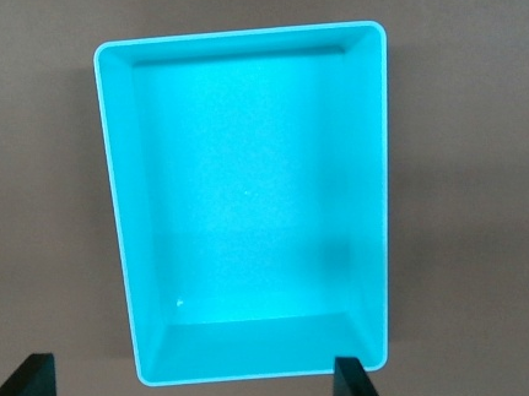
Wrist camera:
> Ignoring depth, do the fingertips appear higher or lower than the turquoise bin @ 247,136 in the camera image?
lower
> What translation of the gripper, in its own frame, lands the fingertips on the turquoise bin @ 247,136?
1.2 inches to the right, 3.2 inches up, 11.4 inches forward
